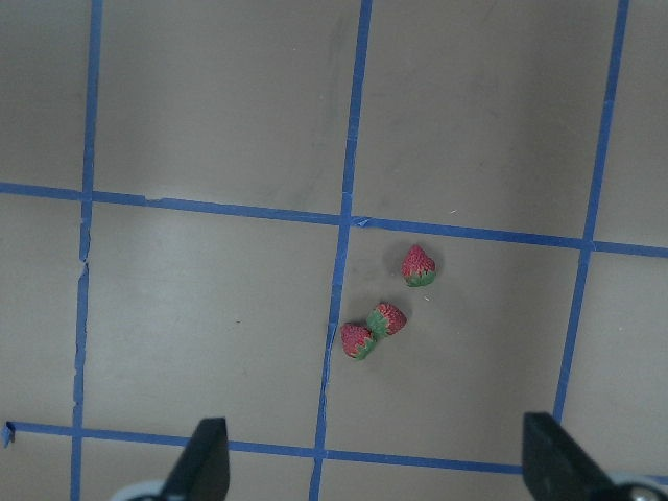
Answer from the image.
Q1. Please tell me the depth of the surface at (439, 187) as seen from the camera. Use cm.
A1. 46.1 cm

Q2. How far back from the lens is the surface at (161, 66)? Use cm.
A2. 44.1 cm

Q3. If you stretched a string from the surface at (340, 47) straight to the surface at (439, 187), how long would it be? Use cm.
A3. 15.8 cm

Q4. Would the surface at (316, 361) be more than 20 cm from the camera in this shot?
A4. yep

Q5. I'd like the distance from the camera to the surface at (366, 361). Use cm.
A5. 48.3 cm

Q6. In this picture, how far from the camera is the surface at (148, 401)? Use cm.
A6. 48.3 cm

